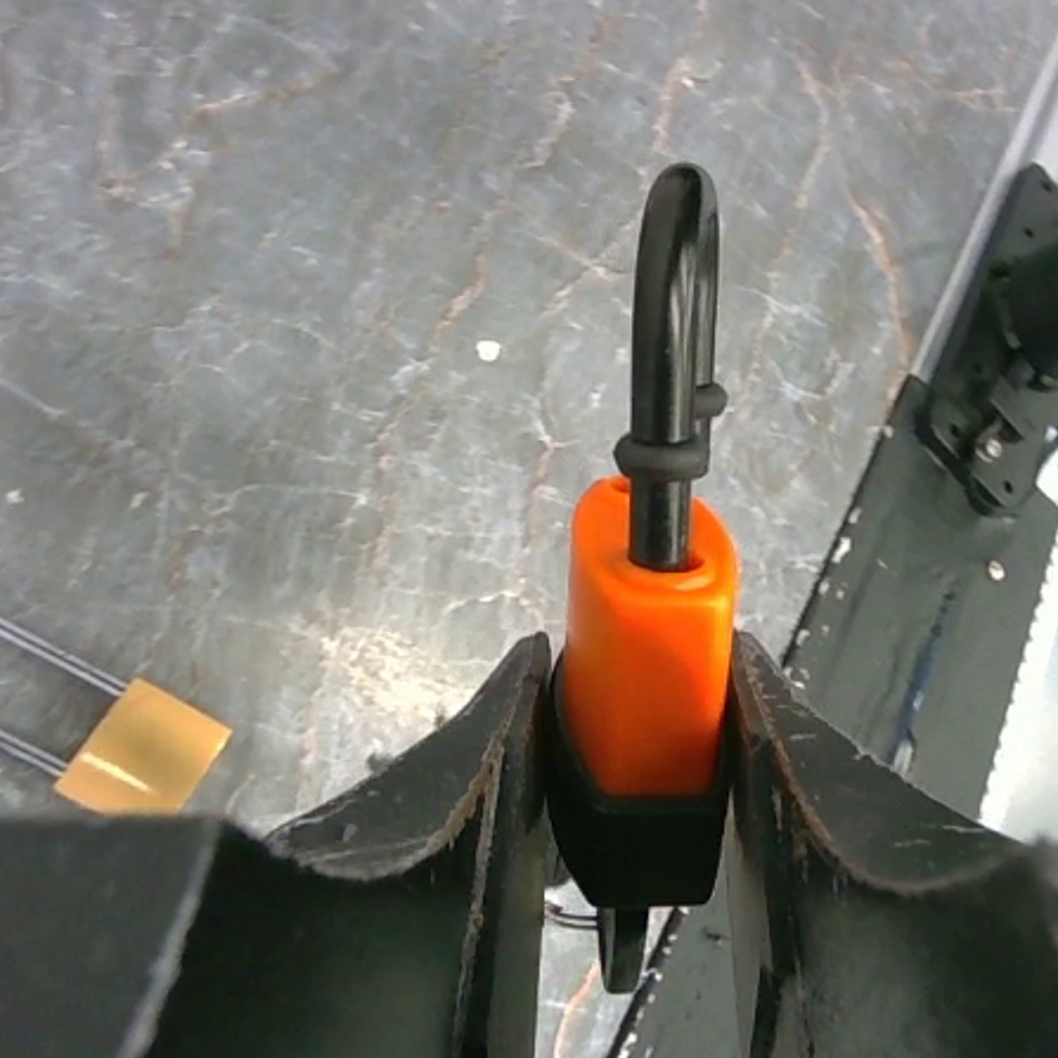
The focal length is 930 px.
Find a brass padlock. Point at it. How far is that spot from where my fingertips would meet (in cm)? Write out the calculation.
Where the fingertips would meet: at (642, 654), depth ≈ 14.9 cm
Brass padlock: at (152, 746), depth ≈ 21.4 cm
Ahead = object depth − fingertip depth = 21.4 − 14.9 = 6.5 cm
Right of the fingertips ≈ -11.5 cm
Down from the fingertips ≈ 3.0 cm
Total distance = √(ahead² + right² + down²) = √(6.5² + (-11.5)² + 3.0²) = 13.5 cm
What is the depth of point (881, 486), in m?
0.385
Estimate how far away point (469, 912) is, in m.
0.066
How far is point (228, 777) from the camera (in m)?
0.233
